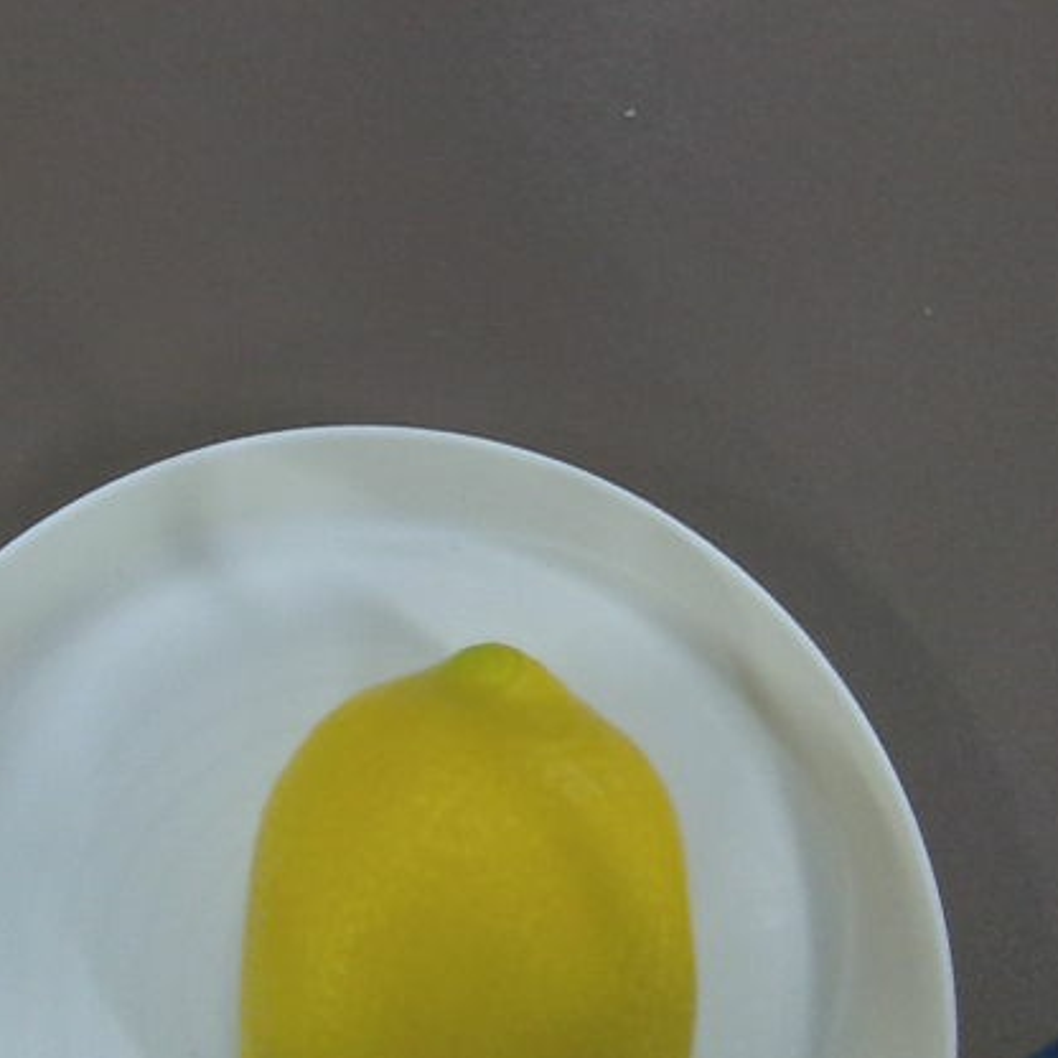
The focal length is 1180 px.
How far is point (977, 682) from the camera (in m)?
0.202
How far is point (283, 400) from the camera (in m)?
0.210
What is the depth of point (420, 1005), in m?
0.158
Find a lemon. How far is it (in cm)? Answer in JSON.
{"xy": [469, 871], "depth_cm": 16.4}
